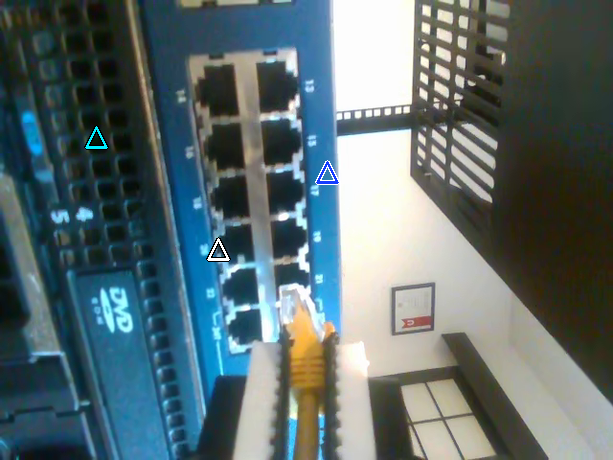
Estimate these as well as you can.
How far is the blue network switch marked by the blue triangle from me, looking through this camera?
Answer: approximately 15.7 cm
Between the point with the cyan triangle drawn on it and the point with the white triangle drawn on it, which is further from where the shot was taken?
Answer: the point with the white triangle drawn on it
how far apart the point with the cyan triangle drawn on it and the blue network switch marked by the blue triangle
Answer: approximately 5.9 cm
